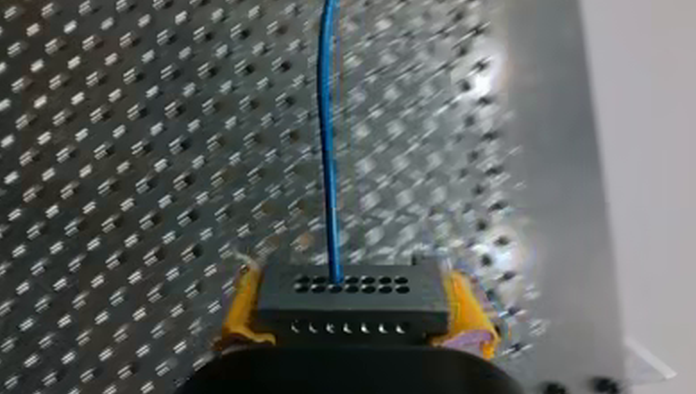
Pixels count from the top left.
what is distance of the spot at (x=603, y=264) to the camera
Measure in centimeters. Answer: 29.9 centimetres
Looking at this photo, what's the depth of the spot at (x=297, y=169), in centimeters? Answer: 29.6 centimetres
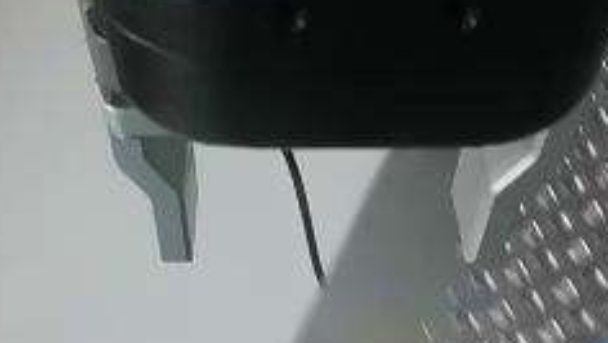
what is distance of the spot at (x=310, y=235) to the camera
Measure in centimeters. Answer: 35.3 centimetres
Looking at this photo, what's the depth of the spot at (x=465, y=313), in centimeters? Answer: 32.7 centimetres
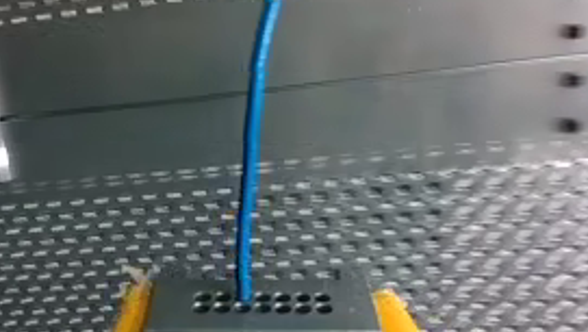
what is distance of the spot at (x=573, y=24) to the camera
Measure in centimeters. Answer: 43.5 centimetres
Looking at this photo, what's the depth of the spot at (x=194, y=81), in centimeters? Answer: 47.2 centimetres
